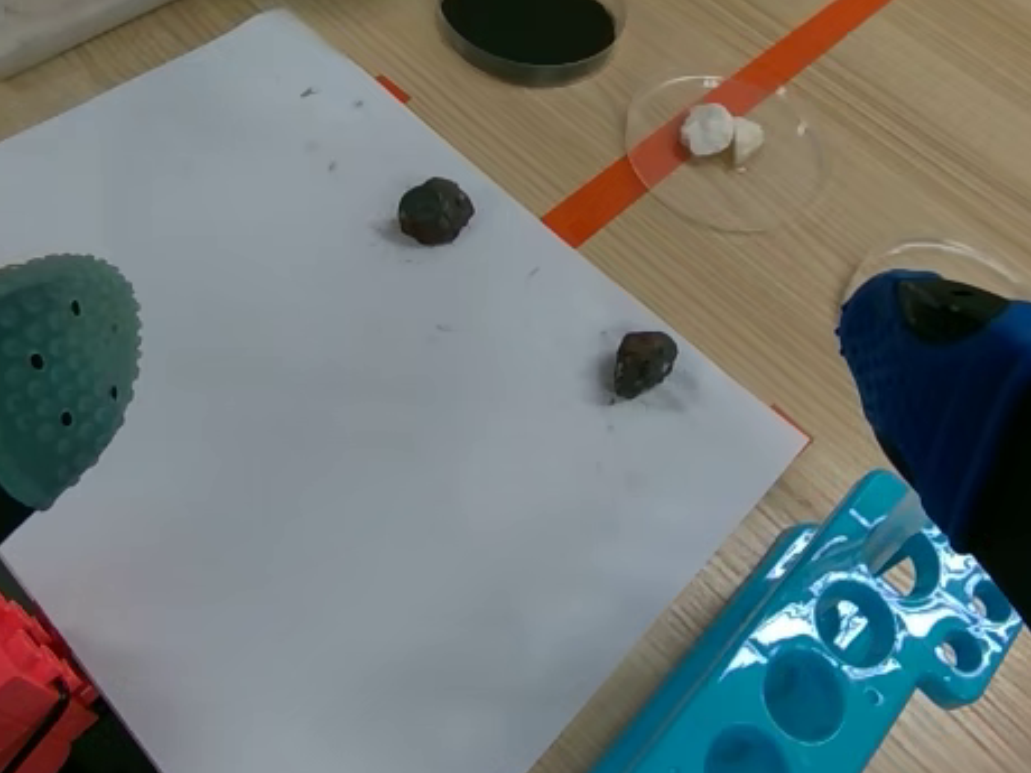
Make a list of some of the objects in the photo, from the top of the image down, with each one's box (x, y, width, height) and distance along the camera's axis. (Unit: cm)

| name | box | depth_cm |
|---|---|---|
| clear petri dish | [625, 76, 202, 157] | 38.8 |
| white stone | [679, 103, 56, 54] | 37.9 |
| white stone | [733, 119, 31, 51] | 38.2 |
| dark rock | [399, 177, 76, 69] | 33.2 |
| clear petri dish | [840, 238, 189, 69] | 37.5 |
| dark rock | [614, 332, 65, 67] | 30.5 |

